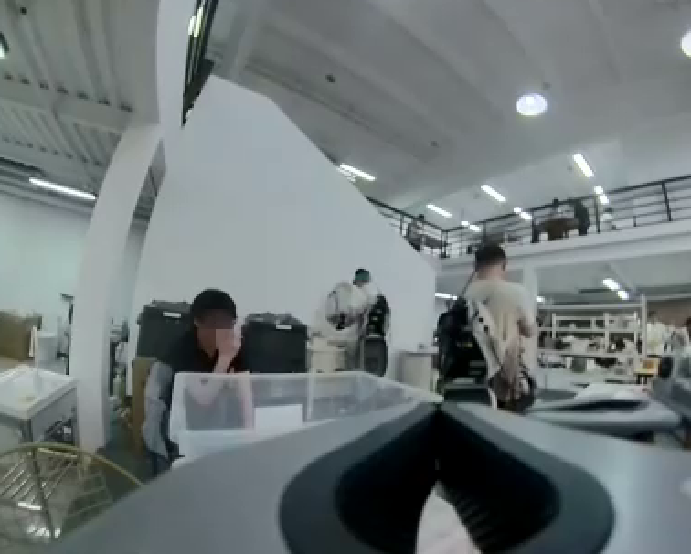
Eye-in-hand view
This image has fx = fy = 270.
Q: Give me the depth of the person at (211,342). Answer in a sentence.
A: It's 4.3 ft away.
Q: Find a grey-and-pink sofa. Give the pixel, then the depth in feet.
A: I can't see the grey-and-pink sofa here.
